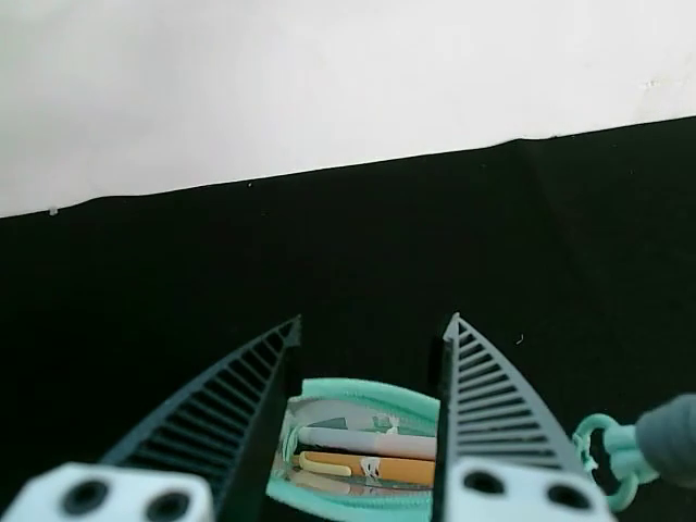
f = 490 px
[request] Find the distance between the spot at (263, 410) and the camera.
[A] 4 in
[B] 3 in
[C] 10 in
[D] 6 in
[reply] A
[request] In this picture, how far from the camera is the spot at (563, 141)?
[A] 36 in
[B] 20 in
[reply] B
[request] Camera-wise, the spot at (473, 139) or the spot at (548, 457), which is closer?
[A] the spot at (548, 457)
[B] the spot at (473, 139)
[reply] A
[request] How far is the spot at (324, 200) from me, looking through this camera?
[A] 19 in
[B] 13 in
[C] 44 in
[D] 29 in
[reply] A
